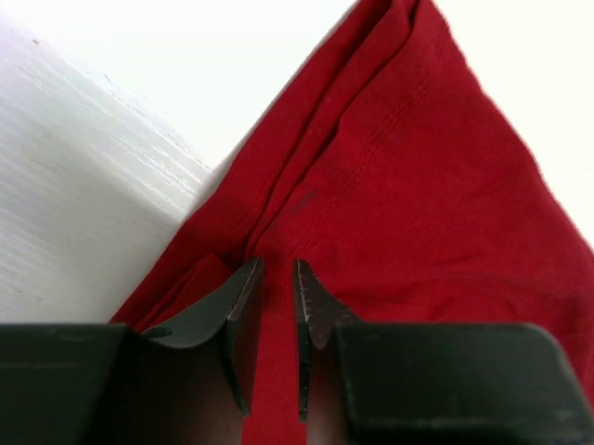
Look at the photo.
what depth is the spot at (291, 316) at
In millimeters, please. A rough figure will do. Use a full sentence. The depth at the spot at (291, 316) is 176 mm.
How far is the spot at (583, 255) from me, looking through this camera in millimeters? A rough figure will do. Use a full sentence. The picture puts the spot at (583, 255) at a depth of 223 mm.
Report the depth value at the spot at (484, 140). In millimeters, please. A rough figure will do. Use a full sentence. The picture puts the spot at (484, 140) at a depth of 177 mm.
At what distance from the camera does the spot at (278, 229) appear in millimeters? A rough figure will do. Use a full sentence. In camera coordinates, the spot at (278, 229) has a depth of 155 mm.
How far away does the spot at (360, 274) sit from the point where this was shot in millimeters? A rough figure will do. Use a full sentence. The distance from the camera to the spot at (360, 274) is 177 mm.
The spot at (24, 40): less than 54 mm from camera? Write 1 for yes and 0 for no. 0
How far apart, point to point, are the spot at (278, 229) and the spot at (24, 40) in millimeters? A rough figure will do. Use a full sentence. The distance separating the spot at (278, 229) and the spot at (24, 40) is roughly 105 mm.
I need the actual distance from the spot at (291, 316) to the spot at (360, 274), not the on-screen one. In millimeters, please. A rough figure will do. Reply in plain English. Straight-line distance, the spot at (291, 316) to the spot at (360, 274): 39 mm.
